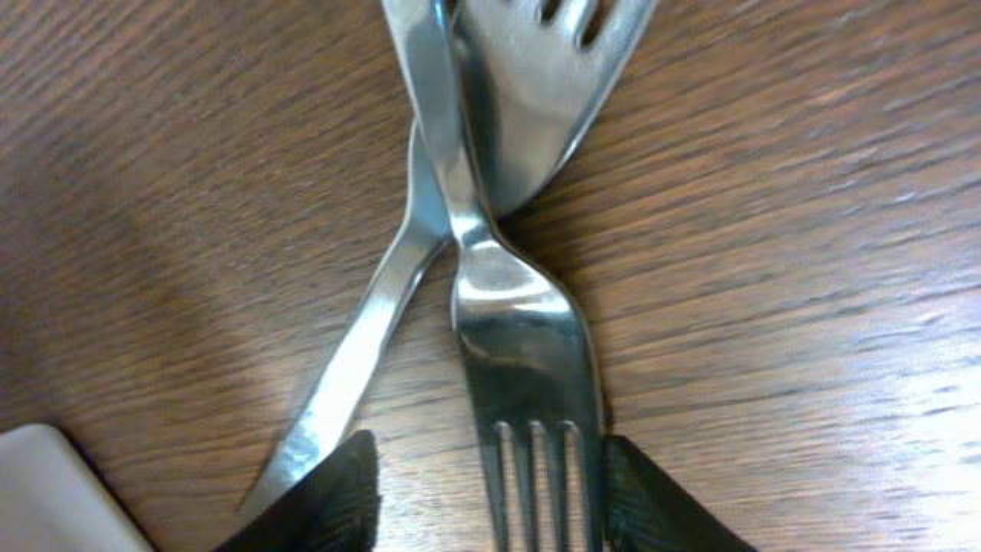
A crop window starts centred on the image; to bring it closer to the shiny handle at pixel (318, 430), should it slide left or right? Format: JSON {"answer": "left"}
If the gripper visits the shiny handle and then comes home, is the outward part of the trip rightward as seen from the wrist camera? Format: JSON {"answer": "no"}
